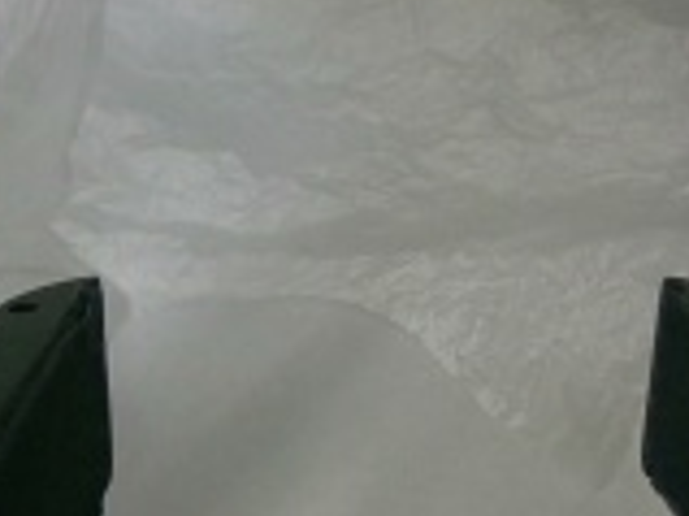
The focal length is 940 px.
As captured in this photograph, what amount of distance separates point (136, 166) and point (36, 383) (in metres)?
0.19

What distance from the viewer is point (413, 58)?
284 millimetres

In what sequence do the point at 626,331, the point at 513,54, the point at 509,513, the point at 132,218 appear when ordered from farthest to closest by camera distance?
the point at 513,54
the point at 132,218
the point at 626,331
the point at 509,513

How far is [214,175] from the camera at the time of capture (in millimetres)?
260

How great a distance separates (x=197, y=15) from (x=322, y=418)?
152mm

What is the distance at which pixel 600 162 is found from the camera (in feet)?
0.84

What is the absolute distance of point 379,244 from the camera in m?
0.24

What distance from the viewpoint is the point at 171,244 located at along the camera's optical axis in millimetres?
246

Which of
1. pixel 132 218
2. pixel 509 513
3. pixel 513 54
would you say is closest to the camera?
pixel 509 513

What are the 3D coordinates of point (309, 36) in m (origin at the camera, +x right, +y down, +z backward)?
(-0.011, -0.068, -0.293)

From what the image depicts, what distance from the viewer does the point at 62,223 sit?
0.25 metres

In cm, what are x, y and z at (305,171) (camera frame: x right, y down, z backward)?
(-1.1, -2.4, -25.9)

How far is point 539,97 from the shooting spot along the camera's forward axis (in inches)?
10.68

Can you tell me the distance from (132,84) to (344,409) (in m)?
0.13

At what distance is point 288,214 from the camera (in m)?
0.25

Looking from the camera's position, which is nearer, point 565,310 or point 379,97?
point 565,310

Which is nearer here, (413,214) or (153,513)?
(153,513)

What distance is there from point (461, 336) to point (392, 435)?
0.101 feet

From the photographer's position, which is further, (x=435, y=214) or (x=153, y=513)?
(x=435, y=214)

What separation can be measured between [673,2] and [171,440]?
0.20 metres

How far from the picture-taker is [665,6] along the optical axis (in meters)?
0.29

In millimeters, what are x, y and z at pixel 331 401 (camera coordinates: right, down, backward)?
(-3, 33, -216)

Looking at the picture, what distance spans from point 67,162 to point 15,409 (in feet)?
0.65
